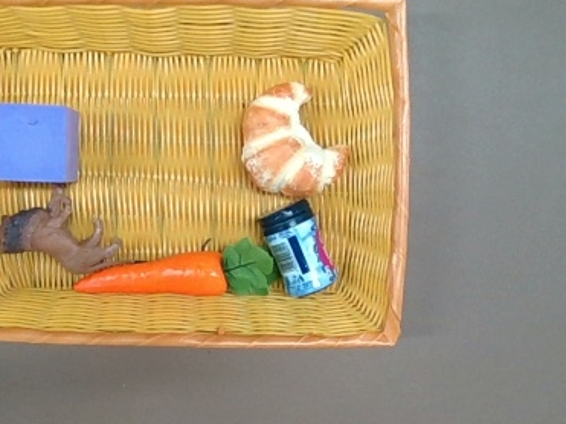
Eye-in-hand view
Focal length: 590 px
Which half of the picture would contain the carrot, right or left, after a flip that keeps the top and bottom edges where they are?
Right

If your backpack had only a little room left, which would be harder to squeeze in: the purple cube at <35, 136> or the yellow tray at <160, 70>?
The yellow tray

If the camera pans left, will the yellow tray at <160, 70> drift toward the middle of the frame?
Yes

If the purple cube at <35, 136> is handed over to where the carrot sits, which way does it travel in the image, right or left?
Right

Does nudging the purple cube at <35, 136> toward the left edge of the picture mean closing in on the croissant sideways?
No

If someone wrote a plus sign in front of their answer for the length of the purple cube at <35, 136> minus the length of the yellow tray at <160, 70>, did they err?
Yes

